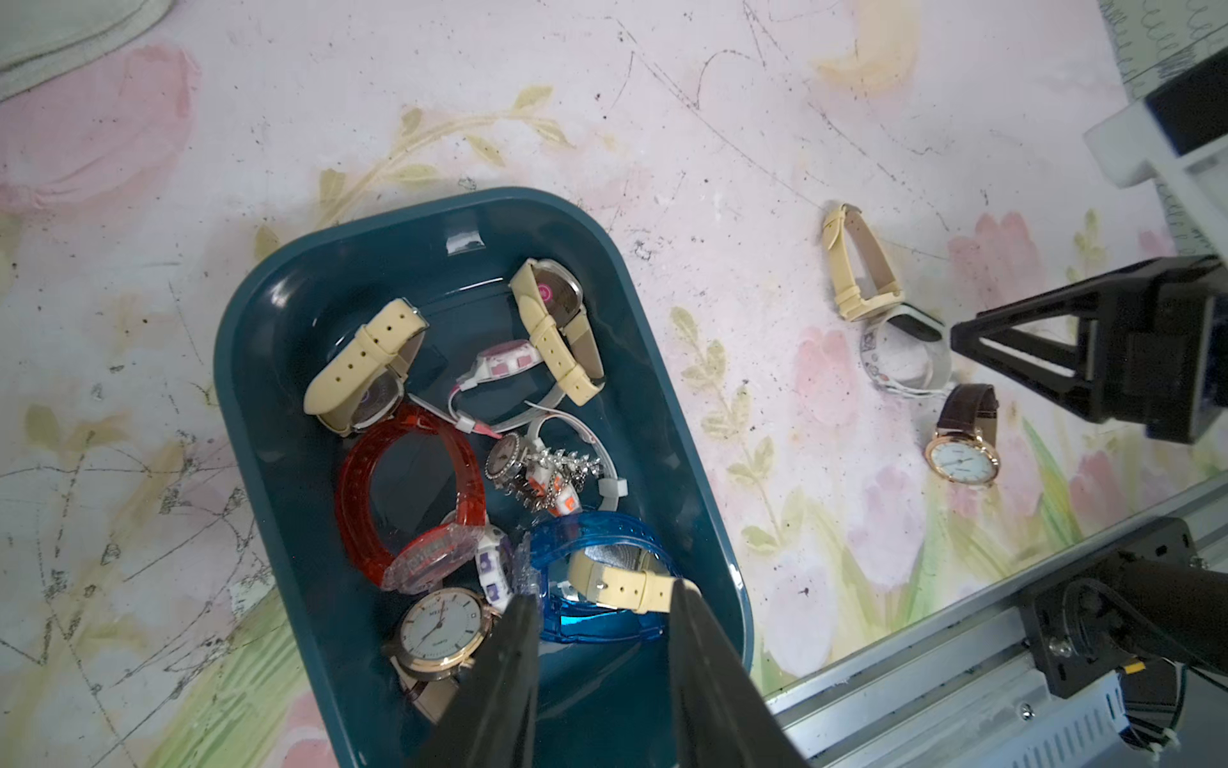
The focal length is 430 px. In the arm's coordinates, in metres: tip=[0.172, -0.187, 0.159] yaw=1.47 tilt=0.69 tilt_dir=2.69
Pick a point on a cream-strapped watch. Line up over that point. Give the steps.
Cream-strapped watch: pixel (846, 222)
Spot straight below the gripper: (539, 530)
Error right in the picture ~ 0.225 m
Error up in the picture ~ 0.190 m
Picture right, in the arm's axes = (cos(yaw), sin(yaw)) = (cos(1.47), sin(1.47)) = (0.101, 0.995)
Picture up, in the arm's axes = (-sin(yaw), cos(yaw)) = (-0.995, 0.101)
Move = error right * picture right + error up * picture up = 0.225 * (0.101, 0.995) + 0.190 * (-0.995, 0.101) = (-0.166, 0.243) m
New position = tip + move = (0.172, -0.187) + (-0.166, 0.243) = (0.006, 0.056) m
Distance to move = sqrt((-0.166)**2 + 0.243**2) = 0.294 m
Lined up before moving (within 0.02 m)? 0.294 >= 0.02, so no
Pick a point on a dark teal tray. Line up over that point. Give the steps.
Dark teal tray: pixel (330, 278)
Spot straight below the gripper: (539, 530)
Error right in the picture ~ -0.094 m
Error up in the picture ~ 0.104 m
Picture right, in the arm's axes = (cos(yaw), sin(yaw)) = (cos(1.47), sin(1.47)) = (0.101, 0.995)
Picture up, in the arm's axes = (-sin(yaw), cos(yaw)) = (-0.995, 0.101)
Move = error right * picture right + error up * picture up = -0.094 * (0.101, 0.995) + 0.104 * (-0.995, 0.101) = (-0.113, -0.083) m
New position = tip + move = (0.172, -0.187) + (-0.113, -0.083) = (0.059, -0.270) m
Distance to move = sqrt((-0.113)**2 + (-0.083)**2) = 0.140 m
Lined up before moving (within 0.02 m)? 0.140 >= 0.02, so no
